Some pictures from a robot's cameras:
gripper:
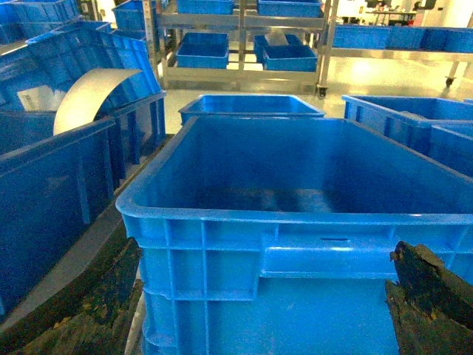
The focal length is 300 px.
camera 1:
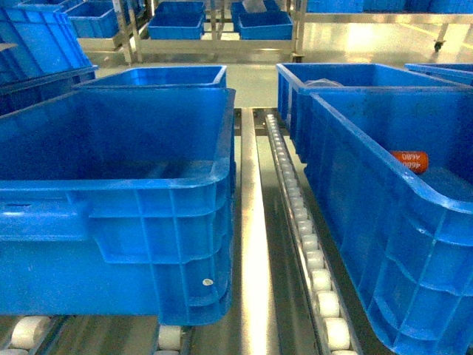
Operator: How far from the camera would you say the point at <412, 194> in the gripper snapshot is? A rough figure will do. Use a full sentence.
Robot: Measured from the camera, the point at <412, 194> in the gripper snapshot is 37 cm away.
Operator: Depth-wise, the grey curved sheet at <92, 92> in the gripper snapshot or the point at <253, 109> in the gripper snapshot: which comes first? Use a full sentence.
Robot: From the camera's viewpoint, the closer of the grey curved sheet at <92, 92> in the gripper snapshot and the point at <253, 109> in the gripper snapshot is the grey curved sheet at <92, 92> in the gripper snapshot.
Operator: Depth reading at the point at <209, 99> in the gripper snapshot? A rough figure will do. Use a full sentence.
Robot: Measured from the camera, the point at <209, 99> in the gripper snapshot is 101 cm away.
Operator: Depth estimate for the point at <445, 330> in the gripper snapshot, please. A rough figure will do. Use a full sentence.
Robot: In camera coordinates, the point at <445, 330> in the gripper snapshot has a depth of 7 cm.
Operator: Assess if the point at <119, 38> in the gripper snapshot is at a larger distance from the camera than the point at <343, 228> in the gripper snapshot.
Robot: yes
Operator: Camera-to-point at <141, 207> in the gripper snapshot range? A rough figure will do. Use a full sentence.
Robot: Measured from the camera, the point at <141, 207> in the gripper snapshot is 21 cm away.
